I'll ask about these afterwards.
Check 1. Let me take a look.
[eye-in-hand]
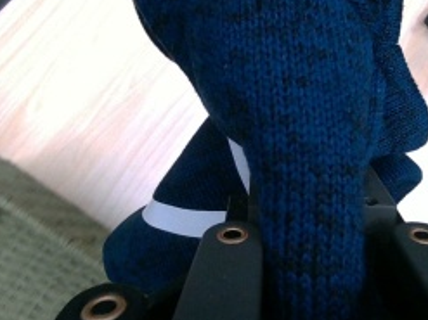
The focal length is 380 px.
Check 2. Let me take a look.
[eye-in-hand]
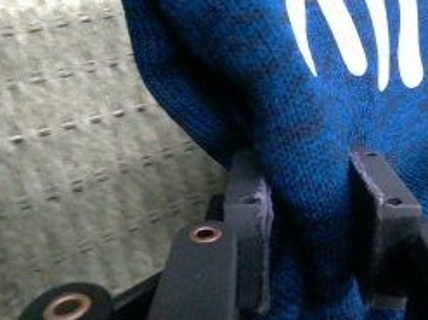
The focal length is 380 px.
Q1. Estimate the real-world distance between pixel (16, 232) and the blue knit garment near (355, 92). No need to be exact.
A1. Measured in 3D, the distance from pixel (16, 232) to the blue knit garment near (355, 92) is 15 centimetres.

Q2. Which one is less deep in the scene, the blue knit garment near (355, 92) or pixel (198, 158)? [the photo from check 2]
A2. Of the blue knit garment near (355, 92) and pixel (198, 158), the one in front from the camera's view is the blue knit garment near (355, 92).

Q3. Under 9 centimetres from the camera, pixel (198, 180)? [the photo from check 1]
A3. No.

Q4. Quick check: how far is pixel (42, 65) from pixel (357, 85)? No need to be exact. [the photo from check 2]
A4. The estimated distance from pixel (357, 85) to pixel (42, 65) is 14 centimetres.

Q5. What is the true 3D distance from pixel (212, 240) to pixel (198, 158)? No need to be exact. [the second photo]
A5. The actual distance between pixel (212, 240) and pixel (198, 158) is close to 12 centimetres.

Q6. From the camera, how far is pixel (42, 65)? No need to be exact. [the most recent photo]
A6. Pixel (42, 65) has a depth from the camera of 18 centimetres.

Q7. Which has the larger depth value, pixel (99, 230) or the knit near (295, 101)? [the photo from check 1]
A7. For pixel (99, 230) versus the knit near (295, 101), the deeper object is pixel (99, 230).

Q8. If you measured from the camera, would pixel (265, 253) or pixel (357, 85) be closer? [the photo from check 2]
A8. Weighing pixel (265, 253) against pixel (357, 85) for camera distance, the nearer is pixel (265, 253).

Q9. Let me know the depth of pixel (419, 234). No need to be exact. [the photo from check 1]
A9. The estimated depth of pixel (419, 234) from the camera is 7 centimetres.

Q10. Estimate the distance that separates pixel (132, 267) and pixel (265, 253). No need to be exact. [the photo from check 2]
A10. The segment joining pixel (132, 267) and pixel (265, 253) has a length of 11 centimetres.

